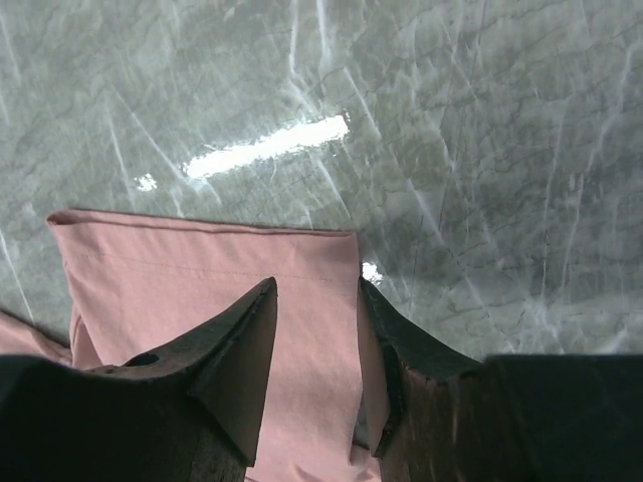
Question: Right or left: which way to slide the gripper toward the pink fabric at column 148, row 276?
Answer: left

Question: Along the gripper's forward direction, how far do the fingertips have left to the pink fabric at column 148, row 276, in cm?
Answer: 3

